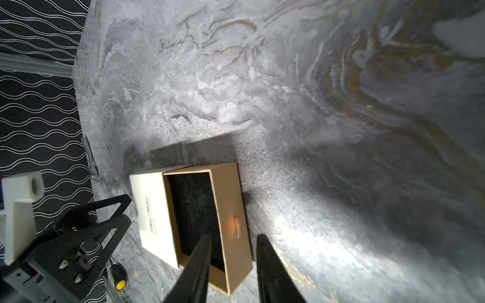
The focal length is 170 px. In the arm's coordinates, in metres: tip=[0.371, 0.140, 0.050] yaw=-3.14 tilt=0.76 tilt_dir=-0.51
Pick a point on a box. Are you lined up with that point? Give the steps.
Box: at (175, 194)
Spot straight below the gripper: (273, 214)
Error right in the picture ~ -0.097 m
Error up in the picture ~ -0.003 m
Picture right, in the arm's axes = (cos(yaw), sin(yaw)) = (cos(-3.14), sin(-3.14)) = (-1.000, -0.002)
Picture up, in the arm's axes = (-sin(yaw), cos(yaw)) = (0.002, -1.000)
Move = error right * picture right + error up * picture up = -0.097 * (-1.000, -0.002) + (-0.003) * (0.002, -1.000) = (0.097, 0.003) m
New position = tip + move = (0.371, 0.140) + (0.097, 0.003) = (0.468, 0.143) m
Length of the move = sqrt(0.097**2 + 0.003**2) = 0.097 m
Lined up (within 0.02 m)? 0.097 >= 0.02, so no
